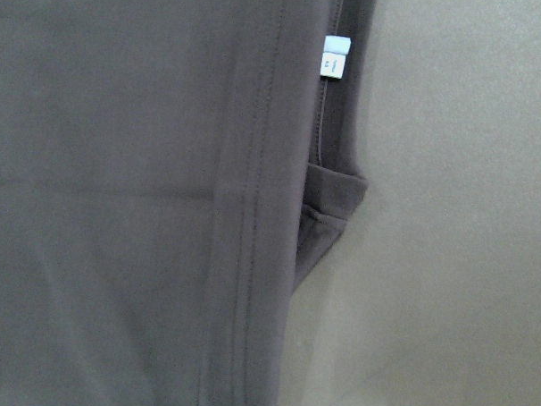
Operator: Which is farther away in this picture, point <338, 295> or point <153, 149>?
Robot: Point <153, 149>, it's more distant.
Operator: Depth of point <8, 342> from the viewer (centimeters)?
Robot: About 20.3 cm from the camera.
Operator: Quick one: depth of point <183, 158> (centimeters)?
Robot: Its depth is about 19.3 cm.
Operator: i need the depth for point <430, 365>
[centimeters]
Robot: 15.9 cm from the camera.
Operator: What distance separates point <328, 106> from the camera (centimeters)?
Robot: Close to 17.8 cm.
